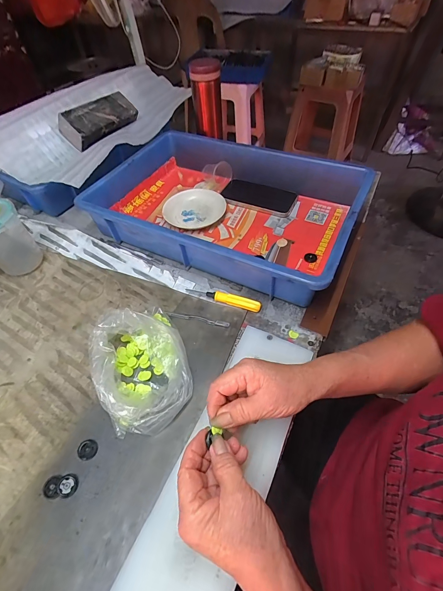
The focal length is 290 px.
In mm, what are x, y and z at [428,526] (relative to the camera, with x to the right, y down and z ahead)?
(142, 158, 197)

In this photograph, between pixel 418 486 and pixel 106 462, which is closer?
pixel 418 486

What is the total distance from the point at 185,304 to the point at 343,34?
1.37 m

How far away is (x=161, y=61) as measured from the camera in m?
1.90

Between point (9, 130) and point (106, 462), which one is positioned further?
point (9, 130)

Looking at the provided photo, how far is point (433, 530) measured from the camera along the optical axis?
0.631 ft

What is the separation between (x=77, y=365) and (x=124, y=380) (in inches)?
2.90

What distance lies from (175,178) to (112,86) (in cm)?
24.5

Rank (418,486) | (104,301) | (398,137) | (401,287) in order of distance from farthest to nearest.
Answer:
(398,137) > (401,287) > (104,301) > (418,486)

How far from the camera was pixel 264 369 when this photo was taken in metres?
0.27

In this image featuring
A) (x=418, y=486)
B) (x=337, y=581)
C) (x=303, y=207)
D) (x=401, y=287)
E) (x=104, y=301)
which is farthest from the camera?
(x=401, y=287)

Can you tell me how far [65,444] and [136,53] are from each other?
6.085ft

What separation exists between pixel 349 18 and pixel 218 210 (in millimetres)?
1264

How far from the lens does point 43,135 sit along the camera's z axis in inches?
21.77

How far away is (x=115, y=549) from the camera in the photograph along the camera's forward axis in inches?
10.48

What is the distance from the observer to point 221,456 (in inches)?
9.77

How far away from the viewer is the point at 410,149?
156.9 centimetres

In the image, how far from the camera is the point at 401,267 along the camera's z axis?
1218mm

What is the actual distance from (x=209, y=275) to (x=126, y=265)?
0.14m

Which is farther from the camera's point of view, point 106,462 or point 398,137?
point 398,137

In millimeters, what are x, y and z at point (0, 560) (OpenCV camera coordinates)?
(-203, 244, 265)

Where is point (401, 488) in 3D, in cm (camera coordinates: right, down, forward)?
(14.4, 15.5, 23.1)

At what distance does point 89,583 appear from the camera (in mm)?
253
